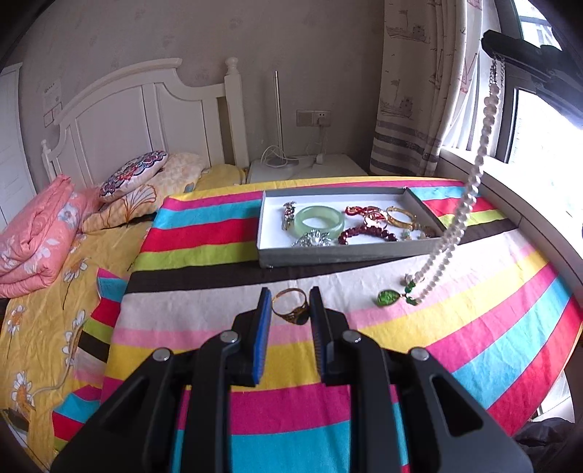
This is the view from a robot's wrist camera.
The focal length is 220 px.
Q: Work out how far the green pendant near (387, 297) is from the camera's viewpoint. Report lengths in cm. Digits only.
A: 24.0
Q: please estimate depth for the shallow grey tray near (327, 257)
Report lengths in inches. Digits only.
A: 11.1
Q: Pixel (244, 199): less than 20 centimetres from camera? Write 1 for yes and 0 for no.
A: 0
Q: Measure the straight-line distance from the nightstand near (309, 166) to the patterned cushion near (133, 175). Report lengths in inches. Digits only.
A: 30.7
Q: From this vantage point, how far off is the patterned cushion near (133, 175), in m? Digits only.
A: 0.718
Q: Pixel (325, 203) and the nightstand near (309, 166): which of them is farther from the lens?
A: nightstand near (309, 166)
